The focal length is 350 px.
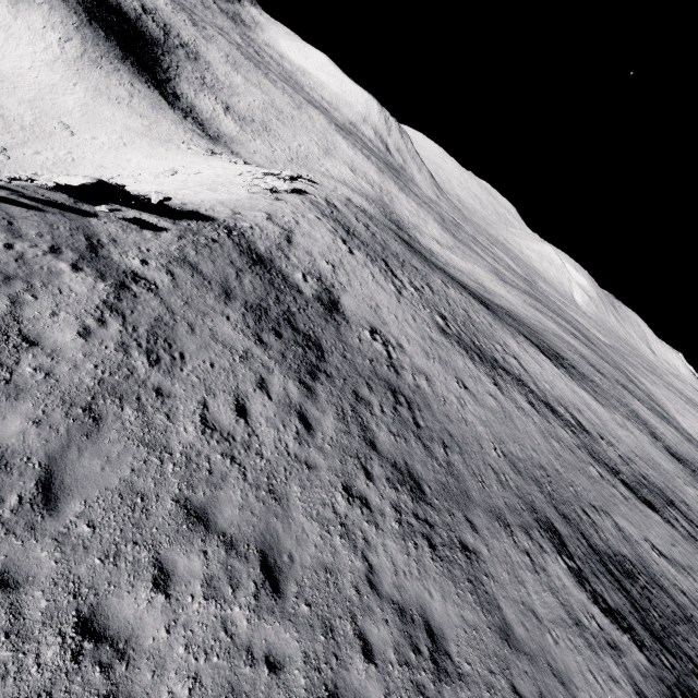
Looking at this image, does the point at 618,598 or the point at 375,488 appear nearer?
the point at 375,488

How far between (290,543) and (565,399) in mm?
31199

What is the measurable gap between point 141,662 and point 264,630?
1886mm

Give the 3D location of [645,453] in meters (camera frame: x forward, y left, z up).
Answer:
(33.88, -28.74, -10.11)

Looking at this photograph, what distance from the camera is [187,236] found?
14586mm

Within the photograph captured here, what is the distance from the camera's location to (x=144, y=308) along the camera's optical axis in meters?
9.94

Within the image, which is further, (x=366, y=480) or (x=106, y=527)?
(x=366, y=480)

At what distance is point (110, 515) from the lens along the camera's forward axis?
602 centimetres

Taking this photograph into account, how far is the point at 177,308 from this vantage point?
1072 cm

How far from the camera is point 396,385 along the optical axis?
15164mm

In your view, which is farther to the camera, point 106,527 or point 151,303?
point 151,303

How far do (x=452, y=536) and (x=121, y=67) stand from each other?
280 feet

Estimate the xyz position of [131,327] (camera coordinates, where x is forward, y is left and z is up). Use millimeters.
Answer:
(9180, 5723, 559)

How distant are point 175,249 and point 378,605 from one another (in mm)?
13163

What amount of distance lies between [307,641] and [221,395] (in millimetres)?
5692

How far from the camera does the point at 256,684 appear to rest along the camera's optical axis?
5473mm

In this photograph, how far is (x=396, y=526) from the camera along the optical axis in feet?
31.3

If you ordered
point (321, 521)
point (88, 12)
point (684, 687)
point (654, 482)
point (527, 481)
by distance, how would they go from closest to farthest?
point (321, 521) → point (684, 687) → point (527, 481) → point (654, 482) → point (88, 12)

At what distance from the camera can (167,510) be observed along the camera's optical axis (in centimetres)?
658

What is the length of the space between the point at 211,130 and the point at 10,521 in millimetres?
82600

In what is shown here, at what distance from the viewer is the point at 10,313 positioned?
25.1 feet

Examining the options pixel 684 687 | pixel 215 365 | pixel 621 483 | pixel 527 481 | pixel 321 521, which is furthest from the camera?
pixel 621 483

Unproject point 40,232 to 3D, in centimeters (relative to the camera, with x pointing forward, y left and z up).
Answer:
(1024, 904, 341)
